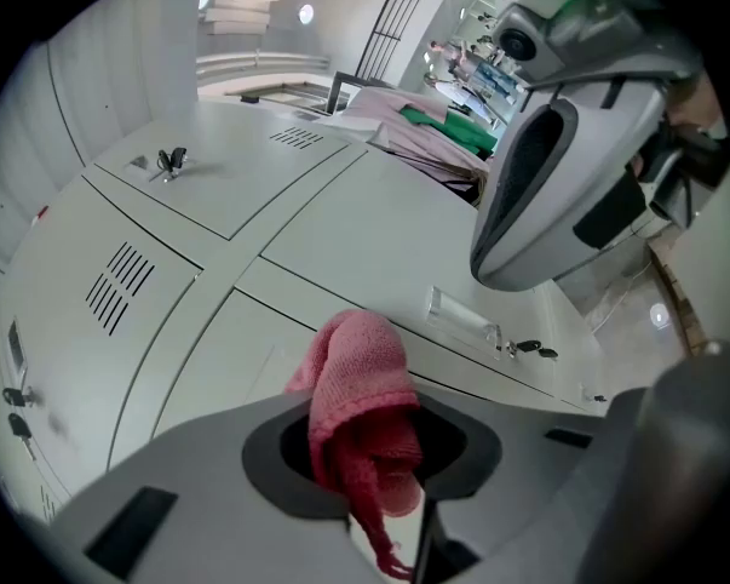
Give me the range from the camera to point 402,429. Roughly is fine. -> 63 mm
If you measured straight from point 214,211 to point 407,279 with a ruler, what would you get? Roughly is fine. -> 187 mm
Please compute the straight-line distance between point 494,303 and point 361,245. Roughly is fine. -> 175 mm
By what amount is point 407,279 deeper than point 279,376? Roughly is fine. -> 65 mm
